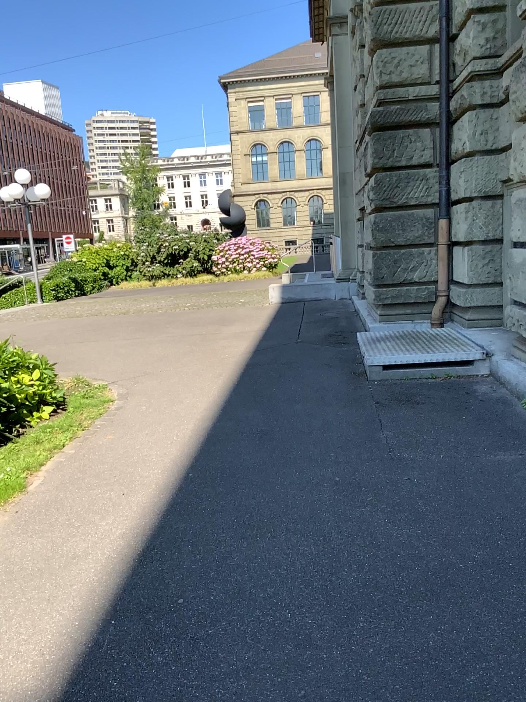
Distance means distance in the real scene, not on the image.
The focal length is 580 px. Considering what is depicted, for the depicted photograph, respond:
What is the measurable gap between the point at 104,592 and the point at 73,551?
438 millimetres

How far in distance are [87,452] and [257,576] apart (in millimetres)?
2059

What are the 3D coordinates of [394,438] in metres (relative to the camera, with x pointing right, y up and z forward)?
(0.91, -0.65, 3.97)

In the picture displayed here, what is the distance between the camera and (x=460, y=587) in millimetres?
2346

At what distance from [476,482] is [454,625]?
1.23 m

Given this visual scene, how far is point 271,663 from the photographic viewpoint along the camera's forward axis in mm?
2012

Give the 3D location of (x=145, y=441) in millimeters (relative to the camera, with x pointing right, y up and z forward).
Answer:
(-857, -721, 4273)

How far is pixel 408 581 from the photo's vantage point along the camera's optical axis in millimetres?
2410

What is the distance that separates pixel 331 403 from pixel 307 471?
133 cm

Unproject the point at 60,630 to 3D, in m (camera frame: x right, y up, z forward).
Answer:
(-0.79, -1.12, 2.27)

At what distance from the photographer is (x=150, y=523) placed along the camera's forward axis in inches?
121

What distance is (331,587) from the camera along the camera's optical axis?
241 centimetres

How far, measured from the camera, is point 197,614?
7.55 feet

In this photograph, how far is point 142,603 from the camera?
2402mm

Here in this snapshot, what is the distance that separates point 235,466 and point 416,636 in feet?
5.95

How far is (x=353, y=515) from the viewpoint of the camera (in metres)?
2.99

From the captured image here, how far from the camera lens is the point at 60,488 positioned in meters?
3.61
